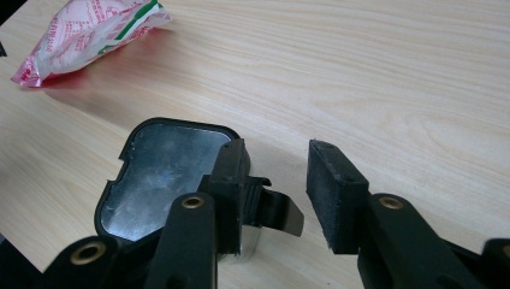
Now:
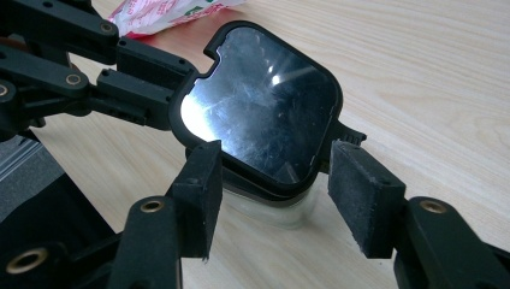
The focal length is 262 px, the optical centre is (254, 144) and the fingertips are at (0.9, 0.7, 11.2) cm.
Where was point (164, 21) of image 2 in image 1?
[82, 59]
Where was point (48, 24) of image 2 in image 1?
out of view
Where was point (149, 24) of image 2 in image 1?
[70, 63]
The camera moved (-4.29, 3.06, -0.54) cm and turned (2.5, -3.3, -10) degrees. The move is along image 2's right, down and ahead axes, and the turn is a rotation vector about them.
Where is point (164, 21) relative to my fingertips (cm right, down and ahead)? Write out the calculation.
Match in image 1: (82, 59)
Lens distortion: small
Corrected for the turn = (82, 59) rotated by (-2.5, 3.3, 10) degrees = (120, 48)
Disparity in x = 120 - 164 = -44 px
Pixels from centre = 120 - 254 = -134 px
Depth = (focal length * move right - pixels from centre * move ahead) / disparity = (262 * (-4.29) - (-134) * (-0.54)) / (-44) = (-1123.98 - 72.36) / (-44) = -1196.34 / (-44) = 27.2 cm
Right of the camera ~ -9.5 cm
Down from the camera ~ -12.9 cm
Offset = (right, down, depth) - fingertips = (-9.5, -12.9, 27.2) - (0.9, 0.7, 11.2) = (-10.4, -13.6, 16.0) cm
Is that point where the fingertips would close? no
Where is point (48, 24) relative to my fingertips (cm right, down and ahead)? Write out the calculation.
Match in image 1: out of view, so can't triangulate
Depth ~ 12.0 cm
Right of the camera = (x - centre x) * depth / focal length = (48 - 254) * 12.0 / 262 = -9.4 cm
Down from the camera = (y - centre y) * depth / focal length = (24 - 144) * 12.0 / 262 = -5.5 cm
Offset = (right, down, depth) - fingertips = (-9.4, -5.5, 12.0) - (0.9, 0.7, 11.2) = (-10.3, -6.2, 0.8) cm
Is that point where the fingertips would close? no
